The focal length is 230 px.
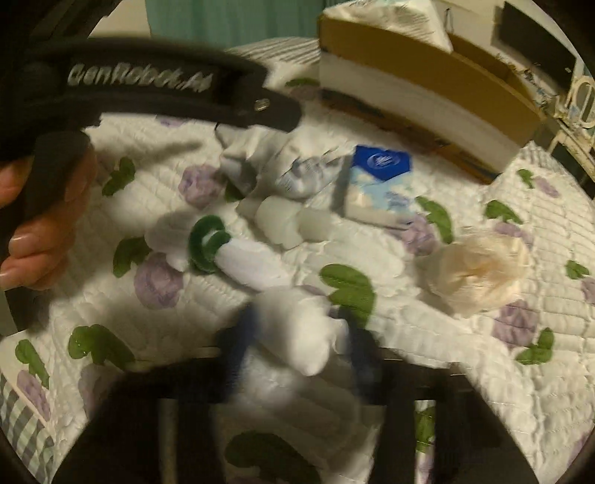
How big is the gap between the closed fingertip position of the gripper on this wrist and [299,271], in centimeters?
2.8

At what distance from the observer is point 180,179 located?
0.17m

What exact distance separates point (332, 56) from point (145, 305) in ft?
0.84

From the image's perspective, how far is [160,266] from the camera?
0.14 m

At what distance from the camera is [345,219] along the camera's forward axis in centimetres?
16.5

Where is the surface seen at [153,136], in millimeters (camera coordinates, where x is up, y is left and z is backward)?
(116, 147, -179)

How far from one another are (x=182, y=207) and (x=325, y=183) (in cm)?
11.3

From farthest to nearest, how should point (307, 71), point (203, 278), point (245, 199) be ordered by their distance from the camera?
point (307, 71), point (245, 199), point (203, 278)

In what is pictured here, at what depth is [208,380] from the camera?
0.212ft

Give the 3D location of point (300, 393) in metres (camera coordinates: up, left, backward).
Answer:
(-0.074, -0.002, -0.102)

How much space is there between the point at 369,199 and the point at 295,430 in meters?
0.15

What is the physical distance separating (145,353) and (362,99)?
0.905ft

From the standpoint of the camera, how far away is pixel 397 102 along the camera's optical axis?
16.3 cm

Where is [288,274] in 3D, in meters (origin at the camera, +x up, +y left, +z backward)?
(-0.015, 0.006, -0.141)

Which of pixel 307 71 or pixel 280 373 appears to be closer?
pixel 280 373

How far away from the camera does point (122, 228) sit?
0.15 meters

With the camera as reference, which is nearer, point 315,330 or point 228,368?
point 228,368

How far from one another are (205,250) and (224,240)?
1.2 centimetres

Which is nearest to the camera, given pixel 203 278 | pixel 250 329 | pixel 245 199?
pixel 250 329

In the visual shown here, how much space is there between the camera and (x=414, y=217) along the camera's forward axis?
14.7cm

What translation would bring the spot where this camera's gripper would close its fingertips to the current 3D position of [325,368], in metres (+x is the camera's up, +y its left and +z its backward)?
(-0.025, -0.013, 0.021)

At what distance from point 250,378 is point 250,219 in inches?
4.05

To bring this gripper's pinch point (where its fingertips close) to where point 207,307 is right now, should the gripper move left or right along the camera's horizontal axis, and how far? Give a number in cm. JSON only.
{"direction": "left", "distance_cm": 5.7}

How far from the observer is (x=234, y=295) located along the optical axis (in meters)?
0.14

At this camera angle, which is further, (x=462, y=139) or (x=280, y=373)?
(x=462, y=139)

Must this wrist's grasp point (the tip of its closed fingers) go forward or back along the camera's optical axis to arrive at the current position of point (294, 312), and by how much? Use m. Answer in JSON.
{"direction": "back", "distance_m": 0.027}

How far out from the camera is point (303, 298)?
0.355 feet
